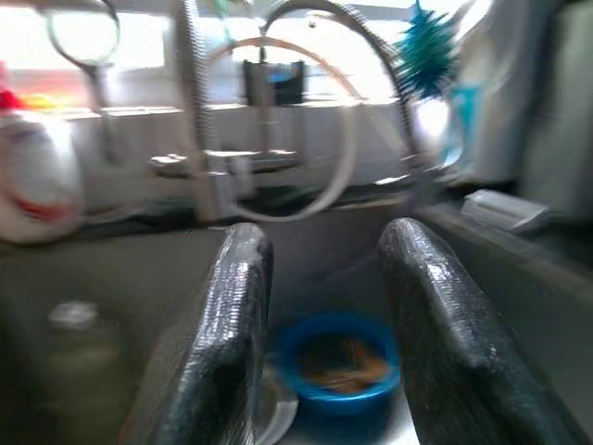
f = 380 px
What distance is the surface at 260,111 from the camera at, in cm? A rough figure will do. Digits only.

45

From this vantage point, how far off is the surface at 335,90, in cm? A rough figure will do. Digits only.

51

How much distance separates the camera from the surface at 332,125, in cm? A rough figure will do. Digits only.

50

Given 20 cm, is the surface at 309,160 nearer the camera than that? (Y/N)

N

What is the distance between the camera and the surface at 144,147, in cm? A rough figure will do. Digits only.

46

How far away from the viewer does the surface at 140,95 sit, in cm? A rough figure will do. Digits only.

46

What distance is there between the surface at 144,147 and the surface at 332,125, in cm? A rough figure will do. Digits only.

25

